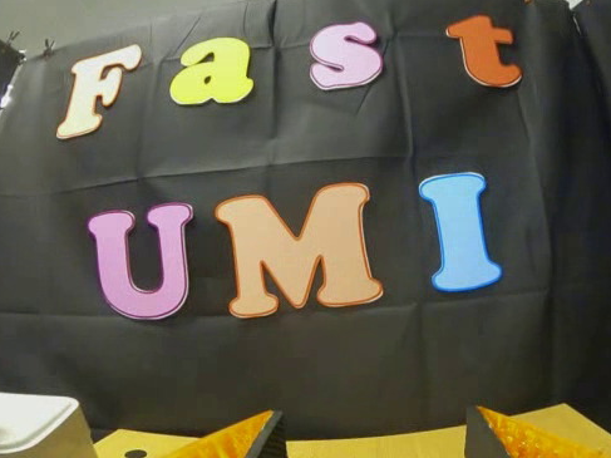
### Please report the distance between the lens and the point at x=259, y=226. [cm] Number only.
106.2

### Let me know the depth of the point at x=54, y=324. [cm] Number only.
109.8

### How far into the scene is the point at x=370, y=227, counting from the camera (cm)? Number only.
102.8

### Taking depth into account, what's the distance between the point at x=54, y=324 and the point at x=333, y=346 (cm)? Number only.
88.2

